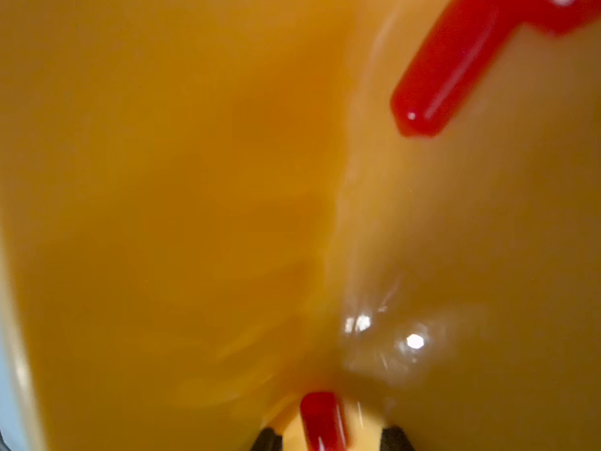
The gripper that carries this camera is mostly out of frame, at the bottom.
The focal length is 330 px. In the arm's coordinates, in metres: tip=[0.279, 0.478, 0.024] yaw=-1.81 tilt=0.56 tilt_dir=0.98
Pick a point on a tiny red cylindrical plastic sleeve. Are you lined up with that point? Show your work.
Tiny red cylindrical plastic sleeve: pixel (323, 437)
Spot straight below the gripper: (335, 435)
Error right in the image ~ -0.004 m
Error up in the image ~ -0.001 m
Image right, in the arm's axes = (cos(yaw), sin(yaw)) = (cos(-1.81), sin(-1.81)) = (-0.237, -0.972)
Image up, in the arm's axes = (-sin(yaw), cos(yaw)) = (0.972, -0.237)
Move = error right * image right + error up * image up = -0.004 * (-0.237, -0.972) + (-0.001) * (0.972, -0.237) = (0.000, 0.004) m
Goal = tip + move = (0.279, 0.478) + (0.000, 0.004) = (0.279, 0.482) m
Distance to move = sqrt(0.000**2 + 0.004**2) = 0.004 m
Lined up (within 0.02 m)? 0.004 < 0.02, so yes
